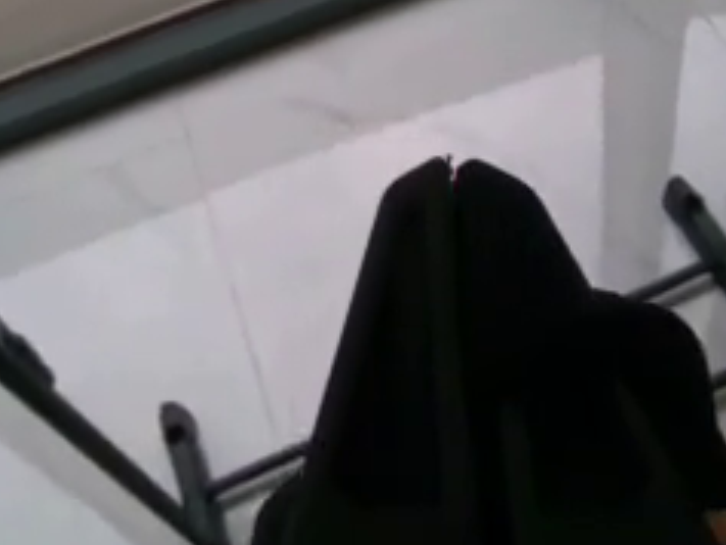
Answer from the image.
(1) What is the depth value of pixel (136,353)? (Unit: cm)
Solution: It's 133.2 centimetres away.
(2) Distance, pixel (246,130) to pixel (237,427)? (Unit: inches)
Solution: My estimate is 18.4 inches.
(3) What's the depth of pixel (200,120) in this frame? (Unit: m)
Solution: 1.510 metres, roughly.
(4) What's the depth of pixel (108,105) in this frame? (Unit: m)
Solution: Roughly 1.540 metres.
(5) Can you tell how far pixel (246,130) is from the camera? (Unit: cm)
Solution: Depth: 149.1 centimetres.
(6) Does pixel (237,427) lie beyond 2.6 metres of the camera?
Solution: Nope
